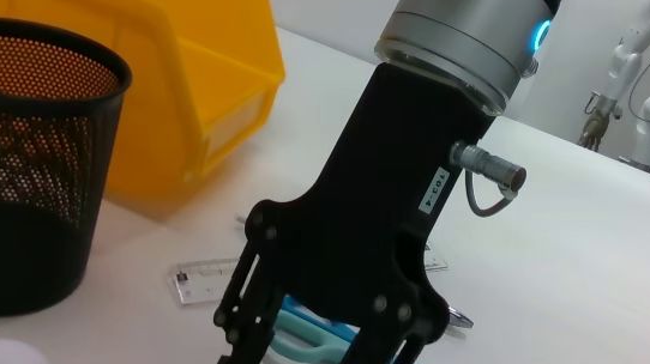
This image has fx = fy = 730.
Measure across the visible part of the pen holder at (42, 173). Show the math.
Physical size ~ 12.3 cm
Opposite edges: (62, 30), (62, 299)
Size in the image = 299 - 30 = 269 px
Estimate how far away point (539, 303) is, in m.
0.466
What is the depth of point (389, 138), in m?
0.250
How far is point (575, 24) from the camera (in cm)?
232.0
